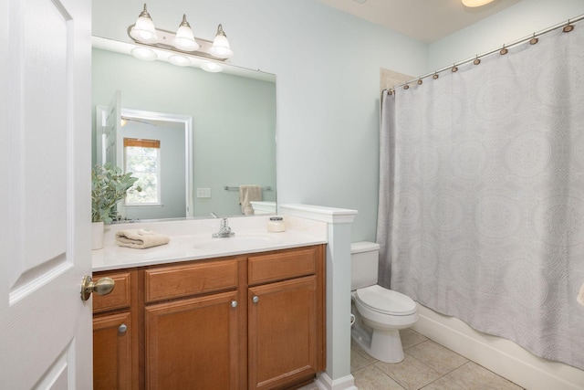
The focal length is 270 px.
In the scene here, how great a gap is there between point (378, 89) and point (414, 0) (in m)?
0.68

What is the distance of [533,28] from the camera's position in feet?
6.79

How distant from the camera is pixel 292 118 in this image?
80.7 inches

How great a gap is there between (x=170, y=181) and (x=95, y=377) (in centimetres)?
102

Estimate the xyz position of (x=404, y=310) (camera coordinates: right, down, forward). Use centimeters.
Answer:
(74, 76, 177)

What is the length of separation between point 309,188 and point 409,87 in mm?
1205

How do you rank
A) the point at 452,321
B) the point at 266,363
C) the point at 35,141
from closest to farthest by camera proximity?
the point at 35,141
the point at 266,363
the point at 452,321

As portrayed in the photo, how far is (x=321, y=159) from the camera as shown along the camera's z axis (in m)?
2.20

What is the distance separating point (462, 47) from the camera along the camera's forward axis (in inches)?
98.8

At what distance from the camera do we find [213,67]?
1.77 metres

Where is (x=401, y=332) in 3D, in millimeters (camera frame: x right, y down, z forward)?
(902, 1140, 2230)

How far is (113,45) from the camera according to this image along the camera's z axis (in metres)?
1.51

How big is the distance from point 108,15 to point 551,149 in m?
2.57

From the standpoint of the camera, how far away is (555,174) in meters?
1.47

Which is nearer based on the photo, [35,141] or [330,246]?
[35,141]

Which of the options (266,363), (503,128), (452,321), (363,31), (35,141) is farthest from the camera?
(363,31)

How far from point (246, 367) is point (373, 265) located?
128 cm

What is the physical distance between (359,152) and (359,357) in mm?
1624

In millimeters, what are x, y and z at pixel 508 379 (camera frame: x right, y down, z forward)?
(1352, 1150, 1682)

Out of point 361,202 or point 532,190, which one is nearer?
point 532,190

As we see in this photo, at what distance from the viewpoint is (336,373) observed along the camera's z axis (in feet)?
5.17

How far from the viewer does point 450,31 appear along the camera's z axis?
8.39 feet

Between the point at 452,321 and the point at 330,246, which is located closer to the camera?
the point at 330,246
